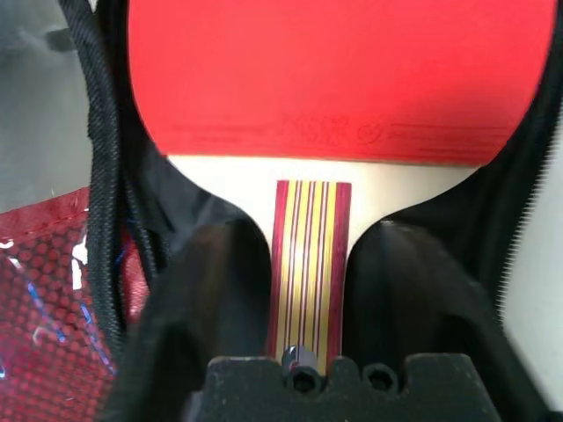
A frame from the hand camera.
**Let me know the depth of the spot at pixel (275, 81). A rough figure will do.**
roughly 12 centimeters

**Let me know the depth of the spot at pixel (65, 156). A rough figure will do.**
roughly 14 centimeters

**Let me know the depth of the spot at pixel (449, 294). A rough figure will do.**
roughly 8 centimeters

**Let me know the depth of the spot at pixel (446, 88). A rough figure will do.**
roughly 11 centimeters

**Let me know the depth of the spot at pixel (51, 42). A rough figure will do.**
roughly 15 centimeters

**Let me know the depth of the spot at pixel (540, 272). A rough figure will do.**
roughly 12 centimeters

